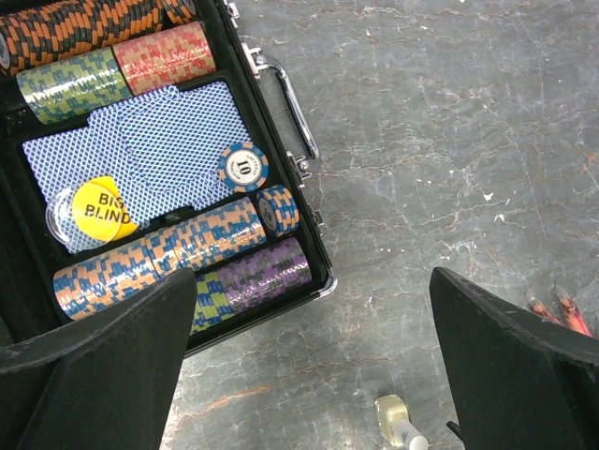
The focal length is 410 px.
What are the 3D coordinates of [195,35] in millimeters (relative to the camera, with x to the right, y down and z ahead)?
(-79, -144, 310)

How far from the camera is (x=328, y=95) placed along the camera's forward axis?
0.373 meters

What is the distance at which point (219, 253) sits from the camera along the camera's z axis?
1.012 ft

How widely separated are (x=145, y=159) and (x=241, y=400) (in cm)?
21.3

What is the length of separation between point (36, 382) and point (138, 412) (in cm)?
4.3

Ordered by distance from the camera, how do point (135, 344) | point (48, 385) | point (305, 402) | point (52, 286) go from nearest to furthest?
point (48, 385) → point (135, 344) → point (52, 286) → point (305, 402)

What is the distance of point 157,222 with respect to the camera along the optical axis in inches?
12.72

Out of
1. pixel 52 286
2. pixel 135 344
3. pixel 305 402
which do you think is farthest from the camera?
pixel 305 402

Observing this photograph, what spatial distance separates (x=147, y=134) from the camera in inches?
12.42

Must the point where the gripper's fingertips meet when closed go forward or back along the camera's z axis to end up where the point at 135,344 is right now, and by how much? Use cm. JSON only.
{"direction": "back", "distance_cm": 5.0}

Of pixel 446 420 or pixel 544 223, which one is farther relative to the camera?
pixel 544 223

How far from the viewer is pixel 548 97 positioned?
0.412 meters

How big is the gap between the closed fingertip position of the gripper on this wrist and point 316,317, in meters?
0.220

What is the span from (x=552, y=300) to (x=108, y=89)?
0.447 meters

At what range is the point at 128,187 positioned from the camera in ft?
1.029

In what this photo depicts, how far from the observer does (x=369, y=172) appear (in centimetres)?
37.5

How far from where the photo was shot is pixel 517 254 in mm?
395

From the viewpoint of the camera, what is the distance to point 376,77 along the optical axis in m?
0.382

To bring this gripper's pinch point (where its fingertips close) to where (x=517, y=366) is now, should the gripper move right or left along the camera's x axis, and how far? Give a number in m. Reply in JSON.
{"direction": "right", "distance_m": 0.042}

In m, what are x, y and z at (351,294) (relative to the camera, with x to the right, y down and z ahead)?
(0.048, 0.063, 0.366)

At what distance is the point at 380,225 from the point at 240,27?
21.9 cm

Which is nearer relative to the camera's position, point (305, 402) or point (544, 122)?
point (305, 402)

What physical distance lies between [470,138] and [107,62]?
1.068ft

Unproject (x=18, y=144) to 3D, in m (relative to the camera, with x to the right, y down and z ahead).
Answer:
(-0.207, -0.059, 0.306)

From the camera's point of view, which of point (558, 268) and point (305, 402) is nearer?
point (305, 402)

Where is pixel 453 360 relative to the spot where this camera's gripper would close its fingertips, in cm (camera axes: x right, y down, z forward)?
(4.3, 2.3, -2.5)

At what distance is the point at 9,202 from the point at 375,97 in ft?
1.008
